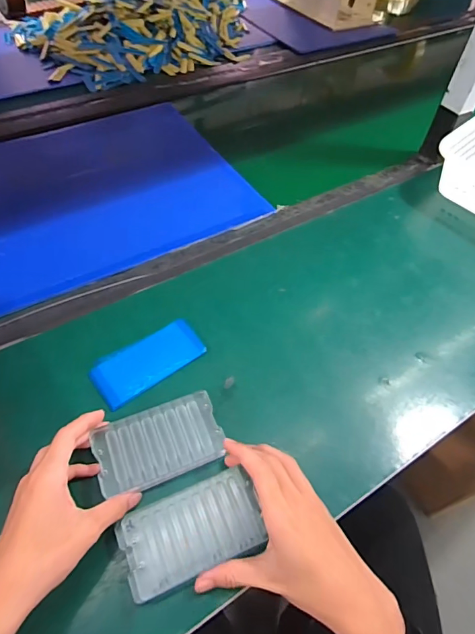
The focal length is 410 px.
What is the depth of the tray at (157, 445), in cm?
40.1
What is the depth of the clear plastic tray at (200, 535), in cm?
35.9
